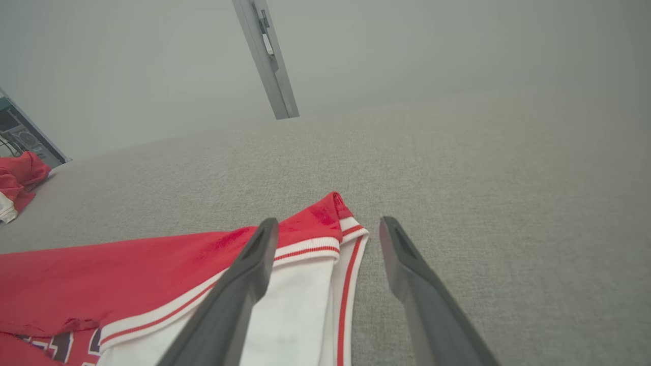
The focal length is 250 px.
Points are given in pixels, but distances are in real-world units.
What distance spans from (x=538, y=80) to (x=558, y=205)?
0.527 meters

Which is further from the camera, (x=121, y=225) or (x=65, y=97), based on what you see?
(x=65, y=97)

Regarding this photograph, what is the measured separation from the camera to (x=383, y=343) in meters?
0.136

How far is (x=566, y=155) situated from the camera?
0.209 meters

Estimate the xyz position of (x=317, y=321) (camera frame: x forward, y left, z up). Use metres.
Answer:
(0.138, 0.005, -0.065)

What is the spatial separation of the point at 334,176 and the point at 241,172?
111 mm

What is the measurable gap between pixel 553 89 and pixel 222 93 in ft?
2.293

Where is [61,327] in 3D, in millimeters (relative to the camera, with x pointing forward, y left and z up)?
(177, 197, -93)

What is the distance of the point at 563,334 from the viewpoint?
0.402 ft

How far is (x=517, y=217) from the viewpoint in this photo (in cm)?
17.5

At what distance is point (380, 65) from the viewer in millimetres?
572

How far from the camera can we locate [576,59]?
48.3cm

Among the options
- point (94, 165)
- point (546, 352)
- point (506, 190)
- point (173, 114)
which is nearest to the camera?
point (546, 352)

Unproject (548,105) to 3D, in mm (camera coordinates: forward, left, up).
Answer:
(280, -255, 112)

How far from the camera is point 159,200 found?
27.7 cm

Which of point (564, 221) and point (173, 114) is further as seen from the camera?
point (173, 114)

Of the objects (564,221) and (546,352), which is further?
(564,221)

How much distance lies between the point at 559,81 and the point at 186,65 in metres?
0.873

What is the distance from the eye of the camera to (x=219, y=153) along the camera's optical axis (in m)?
0.335

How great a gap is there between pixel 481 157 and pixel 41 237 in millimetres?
486

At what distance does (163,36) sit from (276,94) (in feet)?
0.988

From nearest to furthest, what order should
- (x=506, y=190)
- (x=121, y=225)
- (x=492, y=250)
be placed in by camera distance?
1. (x=492, y=250)
2. (x=506, y=190)
3. (x=121, y=225)

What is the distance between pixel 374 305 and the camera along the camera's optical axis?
150mm
